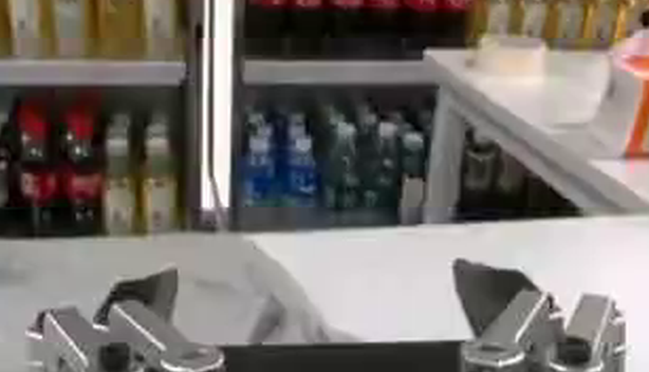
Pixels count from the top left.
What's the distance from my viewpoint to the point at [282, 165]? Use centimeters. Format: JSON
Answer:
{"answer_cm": 130.2}
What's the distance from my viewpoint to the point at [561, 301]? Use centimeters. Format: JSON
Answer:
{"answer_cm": 45.8}
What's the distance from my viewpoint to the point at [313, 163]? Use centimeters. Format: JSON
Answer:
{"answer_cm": 129.9}
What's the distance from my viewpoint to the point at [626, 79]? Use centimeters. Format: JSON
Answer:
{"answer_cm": 71.8}
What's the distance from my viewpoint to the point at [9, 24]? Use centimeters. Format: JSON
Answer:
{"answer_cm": 112.2}
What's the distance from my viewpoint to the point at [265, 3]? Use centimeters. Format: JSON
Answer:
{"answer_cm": 118.7}
